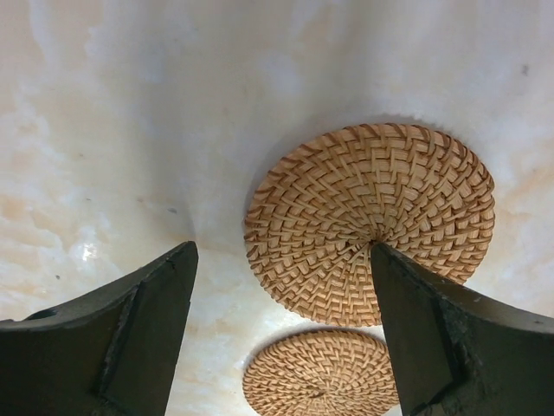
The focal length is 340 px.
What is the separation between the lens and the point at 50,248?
0.528 ft

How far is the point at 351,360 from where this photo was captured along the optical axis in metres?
0.193

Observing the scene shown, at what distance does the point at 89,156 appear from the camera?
0.136 metres

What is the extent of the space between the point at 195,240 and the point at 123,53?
81 mm

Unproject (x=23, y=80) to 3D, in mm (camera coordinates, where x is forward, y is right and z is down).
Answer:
(121, -93, -46)

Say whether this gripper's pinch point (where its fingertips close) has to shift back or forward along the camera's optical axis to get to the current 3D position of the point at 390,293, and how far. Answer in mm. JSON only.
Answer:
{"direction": "back", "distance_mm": 28}

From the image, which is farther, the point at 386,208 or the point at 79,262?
the point at 79,262

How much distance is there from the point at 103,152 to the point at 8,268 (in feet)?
0.299

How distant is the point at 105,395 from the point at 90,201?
95 mm

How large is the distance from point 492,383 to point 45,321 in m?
0.088

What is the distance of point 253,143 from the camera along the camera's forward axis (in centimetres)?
13.1

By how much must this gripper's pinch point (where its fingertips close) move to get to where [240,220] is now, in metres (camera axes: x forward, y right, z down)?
(0.000, -0.019, -0.014)

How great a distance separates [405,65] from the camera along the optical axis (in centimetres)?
11.5

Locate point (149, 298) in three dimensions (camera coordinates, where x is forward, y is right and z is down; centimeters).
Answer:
(9.9, -3.9, 2.6)

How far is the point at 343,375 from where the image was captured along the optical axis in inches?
7.96

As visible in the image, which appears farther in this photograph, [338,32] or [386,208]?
[386,208]

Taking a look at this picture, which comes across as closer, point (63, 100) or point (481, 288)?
point (63, 100)

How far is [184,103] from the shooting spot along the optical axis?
0.407ft

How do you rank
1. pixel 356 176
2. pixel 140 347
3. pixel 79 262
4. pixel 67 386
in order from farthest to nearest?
pixel 79 262 → pixel 356 176 → pixel 140 347 → pixel 67 386

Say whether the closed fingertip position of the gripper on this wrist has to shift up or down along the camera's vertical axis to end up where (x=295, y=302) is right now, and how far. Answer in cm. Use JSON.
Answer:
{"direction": "down", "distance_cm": 2.7}

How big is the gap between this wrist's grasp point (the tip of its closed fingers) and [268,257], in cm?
0.9

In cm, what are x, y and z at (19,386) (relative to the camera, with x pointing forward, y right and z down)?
(5.5, -4.3, 2.9)

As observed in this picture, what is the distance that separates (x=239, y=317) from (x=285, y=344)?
0.104 ft

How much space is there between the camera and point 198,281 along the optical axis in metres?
0.169

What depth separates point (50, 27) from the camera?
11.2 cm

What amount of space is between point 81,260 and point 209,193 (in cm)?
7.8

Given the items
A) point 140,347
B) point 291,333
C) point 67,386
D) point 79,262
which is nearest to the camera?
point 67,386
